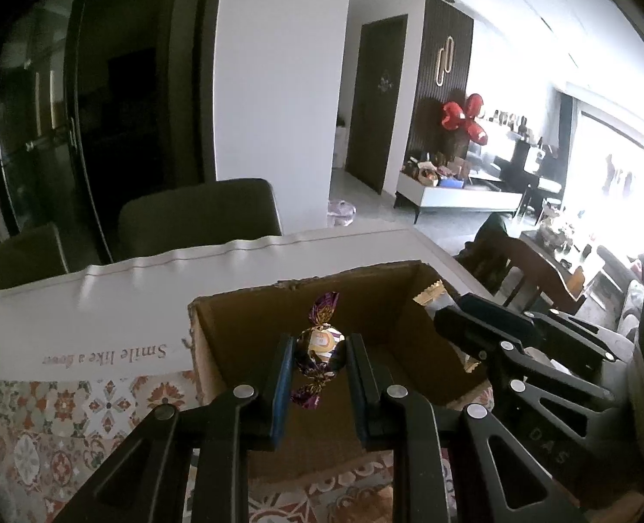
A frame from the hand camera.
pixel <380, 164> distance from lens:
278 cm
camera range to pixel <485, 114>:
223 cm
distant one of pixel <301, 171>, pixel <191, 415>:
pixel <301, 171>
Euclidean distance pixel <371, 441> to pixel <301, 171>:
135 cm
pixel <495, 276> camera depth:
63 cm
